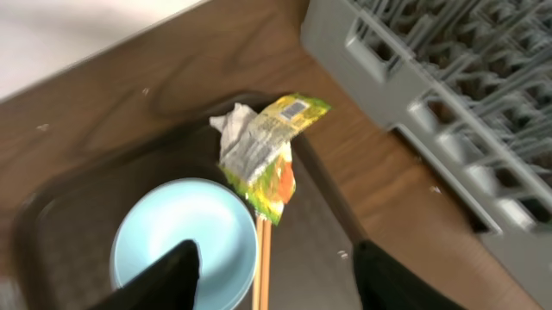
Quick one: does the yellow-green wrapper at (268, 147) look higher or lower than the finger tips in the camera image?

Higher

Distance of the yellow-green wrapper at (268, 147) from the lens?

26.4 cm

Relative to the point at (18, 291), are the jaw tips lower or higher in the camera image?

Higher

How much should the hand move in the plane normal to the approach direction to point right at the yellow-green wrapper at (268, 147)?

Left: 0.9 cm / down: 3.8 cm

